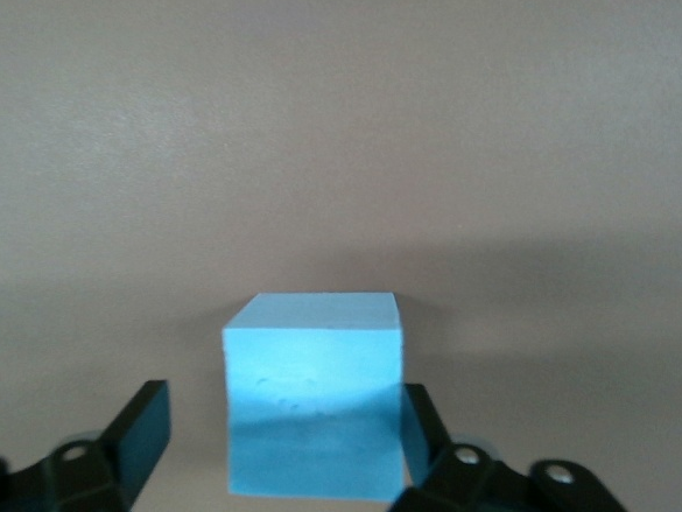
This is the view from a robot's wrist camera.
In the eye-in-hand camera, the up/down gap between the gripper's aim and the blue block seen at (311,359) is 0.02 meters up.
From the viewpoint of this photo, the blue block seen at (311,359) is 0.15 meters away.
